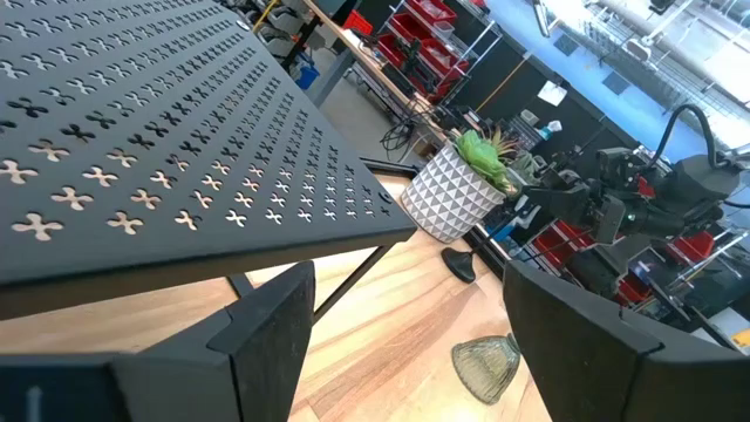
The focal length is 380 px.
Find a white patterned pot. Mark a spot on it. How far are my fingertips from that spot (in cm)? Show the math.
Where the fingertips would meet: at (413, 280), depth ≈ 11.0 cm
White patterned pot: at (449, 197), depth ≈ 60.2 cm
Forward = object depth − fingertip depth = 60.2 − 11.0 = 49.2 cm
Right of the fingertips ≈ 10.3 cm
Down from the fingertips ≈ -4.6 cm
Straight-line distance = √(forward² + right² + down²) = √(49.2² + 10.3² + (-4.6)²) = 50.5 cm
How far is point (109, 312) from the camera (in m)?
0.206
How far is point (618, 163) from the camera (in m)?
0.503
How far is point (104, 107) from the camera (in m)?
0.113
